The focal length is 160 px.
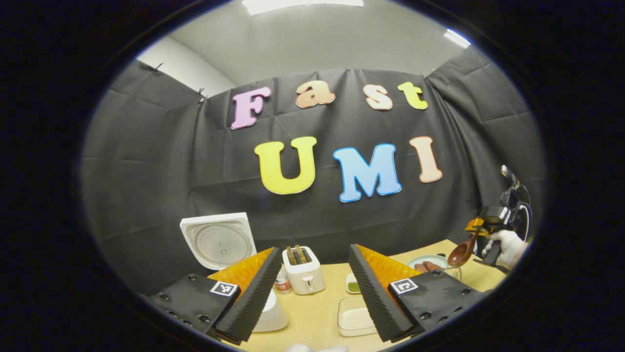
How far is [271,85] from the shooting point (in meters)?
0.962

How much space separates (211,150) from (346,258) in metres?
1.232

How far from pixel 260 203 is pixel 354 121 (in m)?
0.810

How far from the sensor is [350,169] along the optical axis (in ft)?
2.852

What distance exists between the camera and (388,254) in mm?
811

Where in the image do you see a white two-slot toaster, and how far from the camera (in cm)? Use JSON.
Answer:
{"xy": [302, 270], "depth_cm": 49.8}

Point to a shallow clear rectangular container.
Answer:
[354,320]

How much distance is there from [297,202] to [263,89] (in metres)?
0.963

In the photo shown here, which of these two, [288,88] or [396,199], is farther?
[288,88]

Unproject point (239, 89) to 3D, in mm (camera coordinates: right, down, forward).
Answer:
(-593, -811, 975)

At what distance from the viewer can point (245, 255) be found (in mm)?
504

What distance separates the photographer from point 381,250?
2.690 ft

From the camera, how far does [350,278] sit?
0.558 meters

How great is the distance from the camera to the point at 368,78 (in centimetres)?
90.6

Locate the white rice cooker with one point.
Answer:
(266, 312)

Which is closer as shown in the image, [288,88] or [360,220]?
[360,220]

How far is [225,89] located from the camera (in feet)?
6.565

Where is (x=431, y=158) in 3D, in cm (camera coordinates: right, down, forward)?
(78.4, -14.3, 80.2)

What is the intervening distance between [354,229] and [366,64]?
267.7 centimetres

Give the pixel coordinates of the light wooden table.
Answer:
(320, 312)
